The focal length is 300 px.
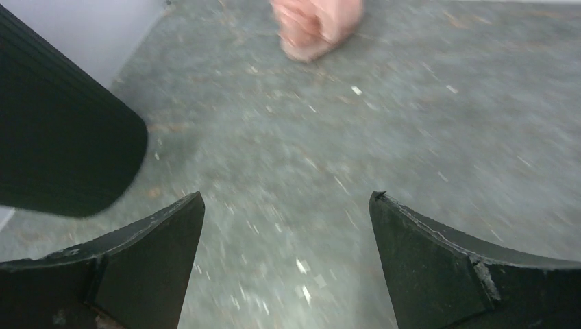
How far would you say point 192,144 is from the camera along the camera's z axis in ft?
1.329

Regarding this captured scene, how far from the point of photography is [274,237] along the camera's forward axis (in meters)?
0.306

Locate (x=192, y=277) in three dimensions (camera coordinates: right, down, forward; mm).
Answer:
(-105, 122, 321)

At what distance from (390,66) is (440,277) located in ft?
0.999

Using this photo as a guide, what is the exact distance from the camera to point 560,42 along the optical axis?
0.919 feet

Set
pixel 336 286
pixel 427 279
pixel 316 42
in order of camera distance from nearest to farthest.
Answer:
1. pixel 427 279
2. pixel 336 286
3. pixel 316 42

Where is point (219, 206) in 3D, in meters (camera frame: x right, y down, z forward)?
(-0.081, 0.048, 0.346)

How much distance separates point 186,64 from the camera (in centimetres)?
48.7

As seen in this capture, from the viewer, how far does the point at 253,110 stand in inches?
15.29

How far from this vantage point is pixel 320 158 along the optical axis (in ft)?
1.061

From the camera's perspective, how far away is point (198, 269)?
1.058 feet

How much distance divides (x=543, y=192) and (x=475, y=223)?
0.187 feet

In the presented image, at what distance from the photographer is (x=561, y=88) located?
10.38 inches

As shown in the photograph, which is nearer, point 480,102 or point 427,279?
point 427,279

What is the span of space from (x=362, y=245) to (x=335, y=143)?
0.368 feet

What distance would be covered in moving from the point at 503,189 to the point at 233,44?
40.1 cm

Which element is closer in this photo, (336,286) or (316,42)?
(336,286)

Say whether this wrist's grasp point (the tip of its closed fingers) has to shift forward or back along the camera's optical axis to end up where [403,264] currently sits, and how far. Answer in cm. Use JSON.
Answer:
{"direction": "back", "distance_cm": 4.3}

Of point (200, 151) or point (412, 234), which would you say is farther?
point (200, 151)

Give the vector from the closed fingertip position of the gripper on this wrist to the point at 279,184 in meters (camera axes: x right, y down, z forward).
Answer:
(-0.009, 0.004, 0.179)

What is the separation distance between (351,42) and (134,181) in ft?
1.151

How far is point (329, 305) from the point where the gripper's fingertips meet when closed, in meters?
0.159

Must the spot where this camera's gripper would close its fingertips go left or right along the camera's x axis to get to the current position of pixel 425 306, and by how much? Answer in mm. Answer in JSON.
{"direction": "right", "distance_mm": 43}

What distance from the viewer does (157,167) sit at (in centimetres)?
41.2

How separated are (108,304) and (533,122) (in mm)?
330

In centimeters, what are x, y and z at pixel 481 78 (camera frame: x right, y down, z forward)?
(19.2, -8.7, 29.4)

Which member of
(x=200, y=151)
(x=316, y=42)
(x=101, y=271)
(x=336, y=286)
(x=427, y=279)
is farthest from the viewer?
(x=200, y=151)
